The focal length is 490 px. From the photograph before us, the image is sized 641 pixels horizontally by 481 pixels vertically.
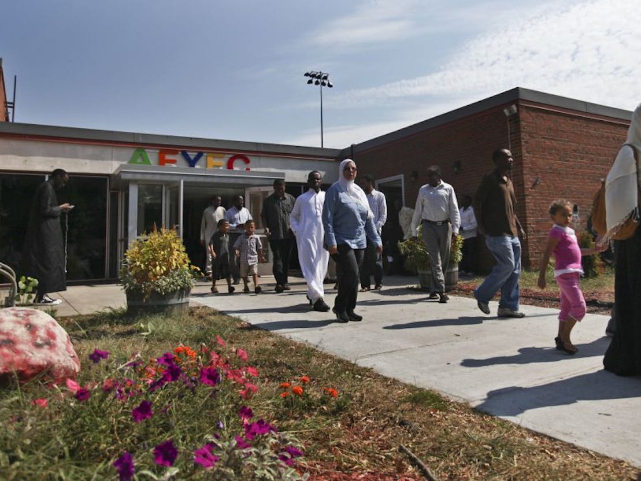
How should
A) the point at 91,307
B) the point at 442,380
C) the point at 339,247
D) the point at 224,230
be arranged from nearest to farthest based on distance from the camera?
the point at 442,380 < the point at 339,247 < the point at 91,307 < the point at 224,230

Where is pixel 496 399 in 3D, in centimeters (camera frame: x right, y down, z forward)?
(105, 95, 286)

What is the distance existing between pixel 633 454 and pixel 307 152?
46.2 feet

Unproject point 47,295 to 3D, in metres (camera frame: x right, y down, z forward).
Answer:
(-4.16, 0.84, 7.84)

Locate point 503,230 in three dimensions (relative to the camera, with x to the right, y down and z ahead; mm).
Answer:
(2165, -121, 5677)

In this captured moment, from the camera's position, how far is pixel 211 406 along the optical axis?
2285 millimetres

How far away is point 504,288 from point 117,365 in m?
4.49

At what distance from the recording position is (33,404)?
6.59 ft

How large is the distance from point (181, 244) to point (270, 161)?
31.2ft

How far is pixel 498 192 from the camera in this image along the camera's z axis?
571cm

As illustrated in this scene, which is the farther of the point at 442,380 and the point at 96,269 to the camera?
the point at 96,269

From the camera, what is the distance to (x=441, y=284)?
691cm

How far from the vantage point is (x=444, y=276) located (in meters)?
7.94

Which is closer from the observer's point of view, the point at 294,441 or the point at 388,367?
the point at 294,441

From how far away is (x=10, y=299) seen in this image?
5.22 m

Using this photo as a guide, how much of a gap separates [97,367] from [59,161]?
1140 centimetres

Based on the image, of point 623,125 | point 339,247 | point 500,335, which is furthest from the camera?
point 623,125

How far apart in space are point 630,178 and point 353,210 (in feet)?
9.82

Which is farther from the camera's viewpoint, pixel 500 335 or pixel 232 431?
pixel 500 335

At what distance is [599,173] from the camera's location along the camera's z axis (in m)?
11.6

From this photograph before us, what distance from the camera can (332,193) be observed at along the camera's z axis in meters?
5.67

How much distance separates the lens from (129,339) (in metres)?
4.43

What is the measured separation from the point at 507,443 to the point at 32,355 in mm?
2345
